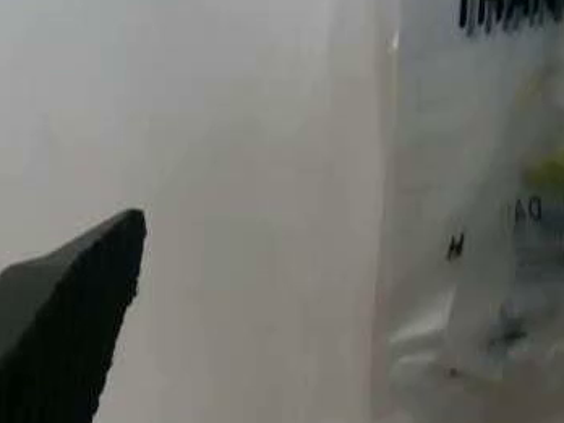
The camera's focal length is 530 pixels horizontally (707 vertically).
From where the picture was taken, pixel x=250, y=38 is about 393 mm away.
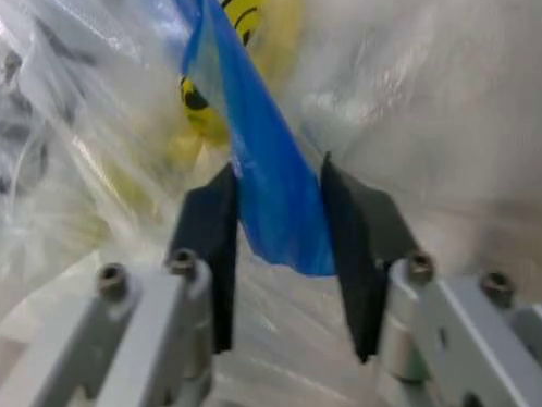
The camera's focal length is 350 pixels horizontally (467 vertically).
From where the picture was taken, pixel x=452, y=243 is about 260 mm away.
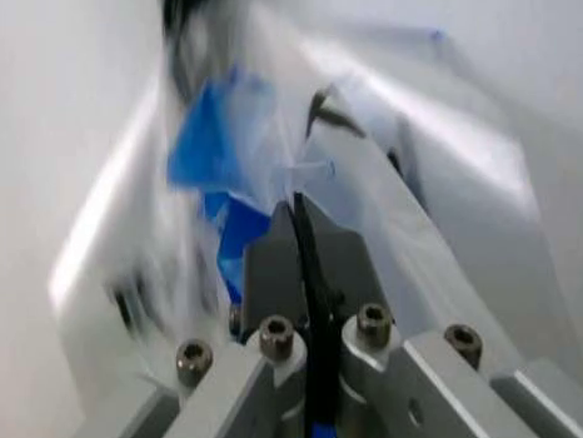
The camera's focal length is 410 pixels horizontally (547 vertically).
From where the picture was taken, pixel x=84, y=110 is about 350 mm away.
